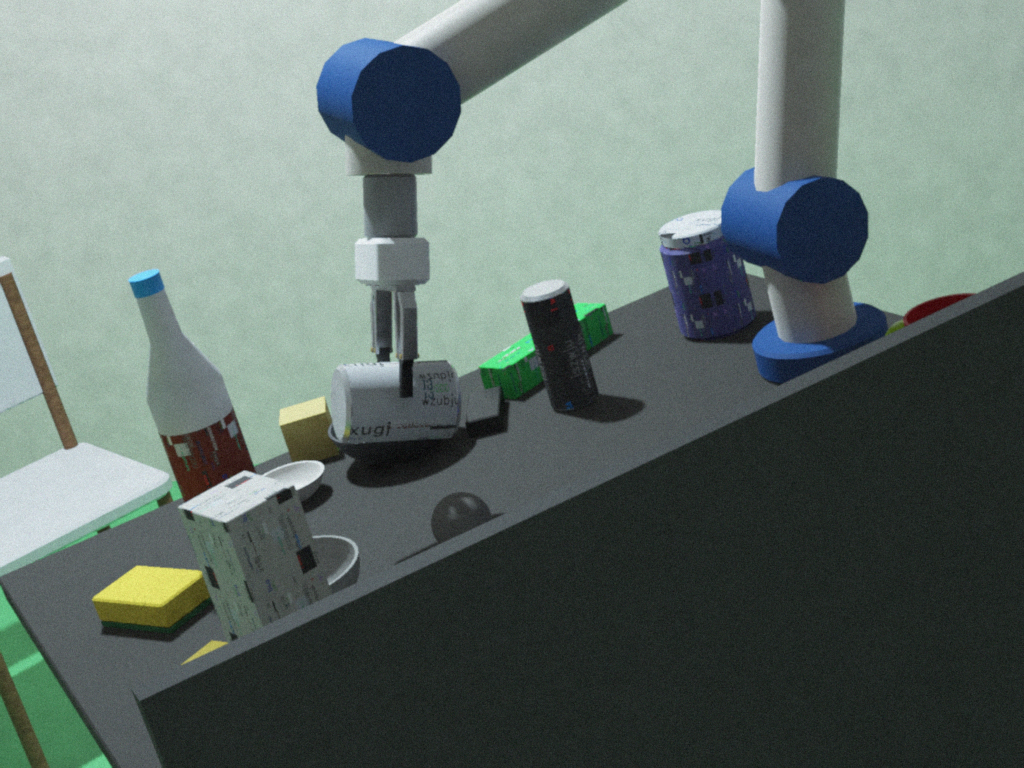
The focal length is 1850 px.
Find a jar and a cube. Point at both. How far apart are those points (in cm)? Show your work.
Jar: pixel (705, 278), depth ≈ 201.8 cm
Cube: pixel (308, 431), depth ≈ 202.7 cm
Difference across the image ≈ 46.5 cm
Depth difference = 202.7 − 201.8 = 0.9 cm
Straight-line distance = √(difference across the image² + depth difference²) = √(46.5² + 0.9²) = 46.5 cm
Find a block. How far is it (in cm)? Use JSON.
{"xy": [485, 412], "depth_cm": 197.9}
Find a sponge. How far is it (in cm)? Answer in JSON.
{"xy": [153, 599], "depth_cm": 172.9}
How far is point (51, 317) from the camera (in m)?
4.481
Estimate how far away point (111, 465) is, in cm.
340.9
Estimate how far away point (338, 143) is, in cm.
422.3
